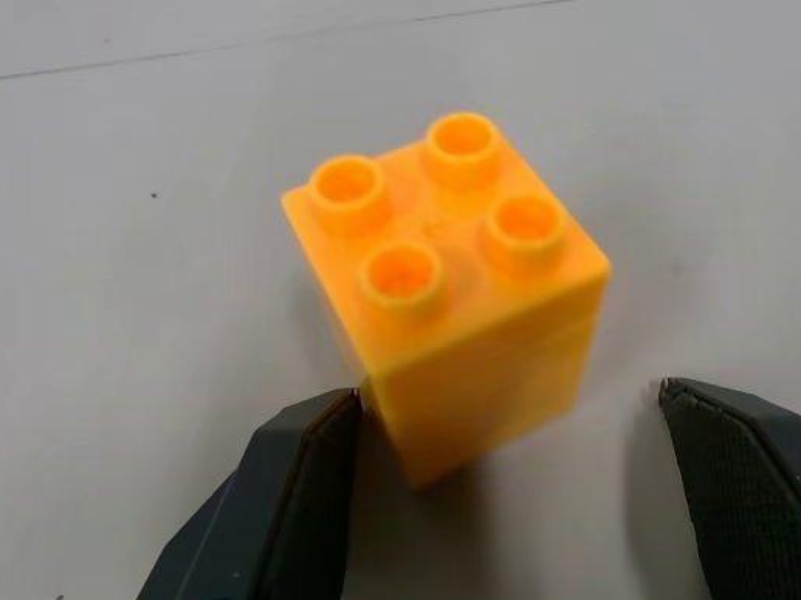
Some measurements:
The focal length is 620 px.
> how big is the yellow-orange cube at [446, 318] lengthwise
2 inches
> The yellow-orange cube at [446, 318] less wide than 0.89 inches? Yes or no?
no
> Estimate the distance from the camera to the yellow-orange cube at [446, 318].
3 inches
